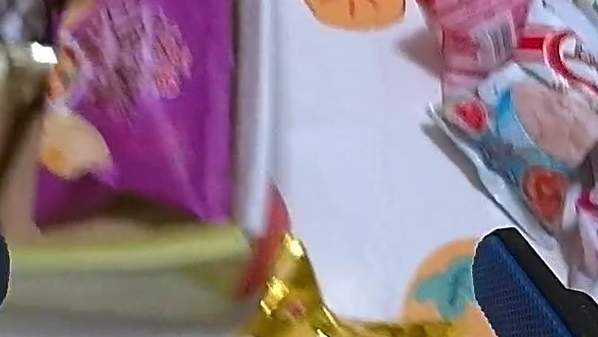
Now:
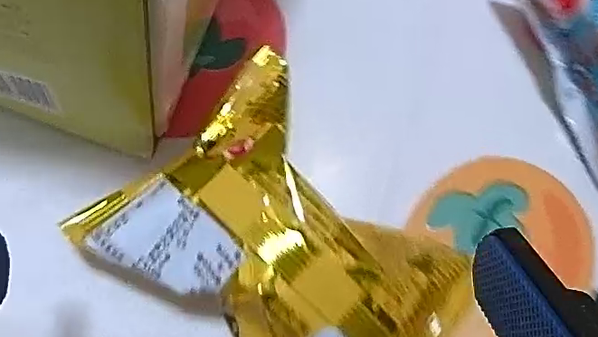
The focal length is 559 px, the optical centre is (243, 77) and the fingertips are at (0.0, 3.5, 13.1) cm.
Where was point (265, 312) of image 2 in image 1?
out of view
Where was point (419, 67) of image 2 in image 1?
[382, 197]
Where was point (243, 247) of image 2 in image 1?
out of view
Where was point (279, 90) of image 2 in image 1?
[305, 263]
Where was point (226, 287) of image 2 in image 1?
out of view
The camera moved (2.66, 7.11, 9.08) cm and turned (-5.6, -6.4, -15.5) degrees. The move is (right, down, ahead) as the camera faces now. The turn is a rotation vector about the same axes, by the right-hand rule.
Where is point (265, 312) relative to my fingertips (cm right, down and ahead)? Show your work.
Match in image 1: out of view, so can't triangulate
Depth ≈ 15.0 cm
Right of the camera ≈ 0.6 cm
Down from the camera ≈ 6.7 cm
From the fingertips = (right, down, depth) − fingertips = (0.6, 6.7, 15.0) − (0.0, 3.5, 13.1) = (0.6, 3.2, 1.9) cm
Between the fingers? no
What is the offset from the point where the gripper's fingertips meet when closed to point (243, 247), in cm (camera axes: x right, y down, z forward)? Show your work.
Match in image 1: out of view, so can't triangulate
Depth ≈ 15.5 cm
Right of the camera ≈ 0.0 cm
Down from the camera ≈ 4.9 cm
From the fingertips = (right, down, depth) − fingertips = (0.0, 4.9, 15.5) − (0.0, 3.5, 13.1) = (0.0, 1.4, 2.4) cm
Between the fingers? no
